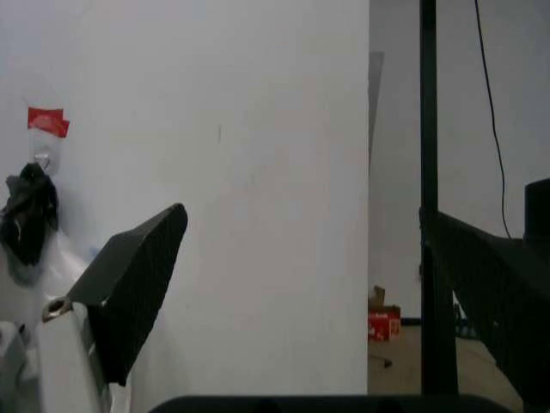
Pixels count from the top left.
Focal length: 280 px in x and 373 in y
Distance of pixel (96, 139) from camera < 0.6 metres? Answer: Yes.
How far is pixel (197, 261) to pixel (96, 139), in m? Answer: 0.209 metres.
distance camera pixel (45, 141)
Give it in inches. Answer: 16.5 inches.
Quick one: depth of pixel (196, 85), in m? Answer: 0.445 metres.
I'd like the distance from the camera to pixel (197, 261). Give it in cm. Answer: 43.1 centimetres.
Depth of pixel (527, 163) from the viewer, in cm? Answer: 196.8 centimetres.
